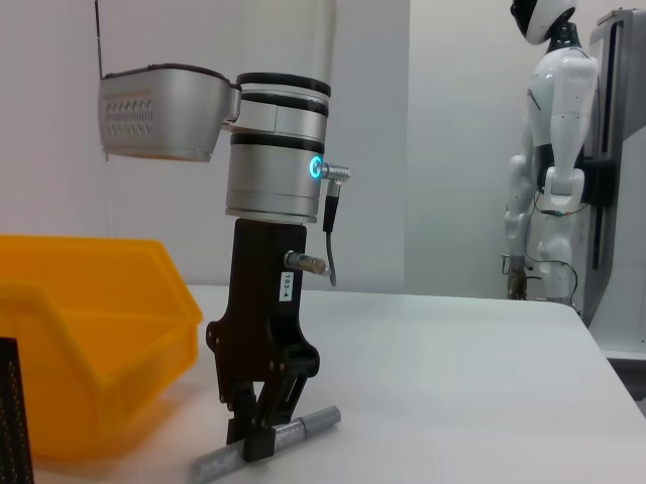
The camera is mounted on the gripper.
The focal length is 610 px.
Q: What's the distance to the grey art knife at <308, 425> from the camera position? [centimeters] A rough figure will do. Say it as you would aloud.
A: forty-one centimetres
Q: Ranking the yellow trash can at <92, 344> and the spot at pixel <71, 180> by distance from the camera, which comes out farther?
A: the spot at pixel <71, 180>
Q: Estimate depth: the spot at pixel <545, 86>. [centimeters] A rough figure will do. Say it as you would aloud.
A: one hundred eighty-two centimetres
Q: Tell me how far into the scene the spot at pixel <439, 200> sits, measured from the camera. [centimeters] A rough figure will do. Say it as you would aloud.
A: two hundred forty centimetres
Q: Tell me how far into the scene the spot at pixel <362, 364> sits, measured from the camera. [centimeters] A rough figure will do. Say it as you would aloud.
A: fifty-four centimetres
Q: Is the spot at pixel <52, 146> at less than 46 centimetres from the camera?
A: no
